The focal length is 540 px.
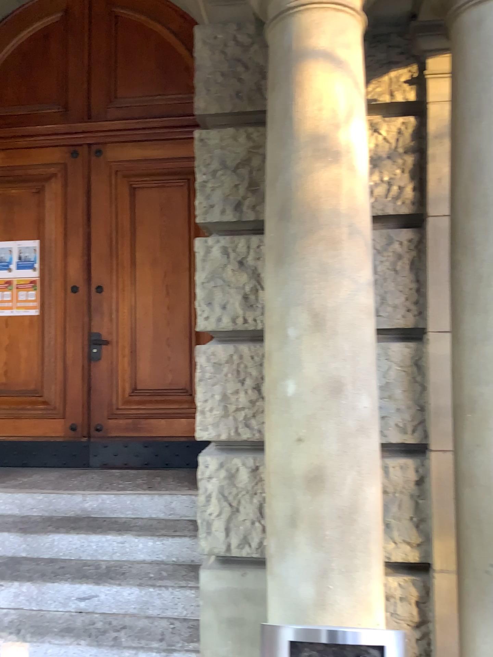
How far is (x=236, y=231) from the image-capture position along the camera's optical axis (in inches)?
101

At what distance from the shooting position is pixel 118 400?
428 cm

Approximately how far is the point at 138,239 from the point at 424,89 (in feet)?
8.36

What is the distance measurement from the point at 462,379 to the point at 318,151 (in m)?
0.92

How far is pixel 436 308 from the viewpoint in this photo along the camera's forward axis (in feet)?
7.79

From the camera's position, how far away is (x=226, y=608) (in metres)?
2.46

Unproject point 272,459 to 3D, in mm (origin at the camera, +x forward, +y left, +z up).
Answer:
(1878, -92, -476)

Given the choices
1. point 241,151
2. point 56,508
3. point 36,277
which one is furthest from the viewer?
point 36,277

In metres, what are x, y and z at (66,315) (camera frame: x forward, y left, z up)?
(4.37, 1.43, 0.05)

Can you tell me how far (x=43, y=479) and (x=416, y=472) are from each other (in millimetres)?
2713

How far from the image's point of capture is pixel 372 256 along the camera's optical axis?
8.06 feet

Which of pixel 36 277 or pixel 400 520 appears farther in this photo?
pixel 36 277

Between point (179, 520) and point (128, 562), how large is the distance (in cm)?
39

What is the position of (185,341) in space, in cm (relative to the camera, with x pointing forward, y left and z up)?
(422, 47, -16)

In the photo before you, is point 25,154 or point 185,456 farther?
point 25,154

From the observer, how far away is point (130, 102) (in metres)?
4.38

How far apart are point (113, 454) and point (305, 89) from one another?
3.20 metres

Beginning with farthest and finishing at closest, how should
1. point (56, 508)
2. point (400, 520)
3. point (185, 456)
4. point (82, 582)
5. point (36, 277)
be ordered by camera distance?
point (36, 277), point (185, 456), point (56, 508), point (82, 582), point (400, 520)

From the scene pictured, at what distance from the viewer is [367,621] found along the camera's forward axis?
1.81 metres

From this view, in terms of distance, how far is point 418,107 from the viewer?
2.44m

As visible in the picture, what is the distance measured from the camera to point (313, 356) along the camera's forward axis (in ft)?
5.99

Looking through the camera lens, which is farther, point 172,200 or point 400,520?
point 172,200

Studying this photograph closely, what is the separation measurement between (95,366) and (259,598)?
241 centimetres
